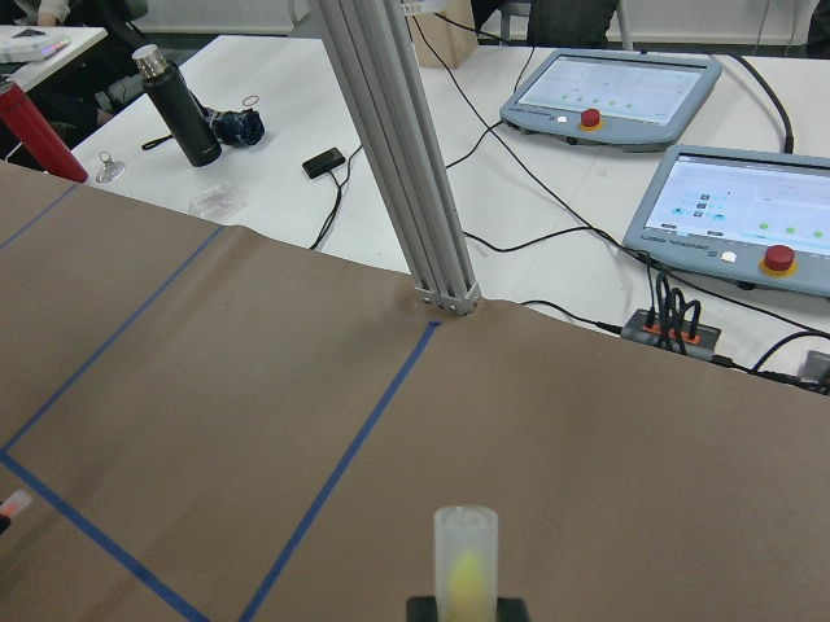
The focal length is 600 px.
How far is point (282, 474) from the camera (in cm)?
57.8
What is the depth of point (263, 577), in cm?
51.5
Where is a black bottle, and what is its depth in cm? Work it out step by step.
Location: (165, 87)
Endpoints: (160, 113), (191, 96)
Apparent size = sqrt((191 - 160)^2 + (113 - 96)^2) = 35 px
Physical size ≈ 6.8 cm
Distance = focal length * physical size / apparent size = 600 * 6.8 / 35 = 116.6 cm
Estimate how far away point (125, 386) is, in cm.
71.3
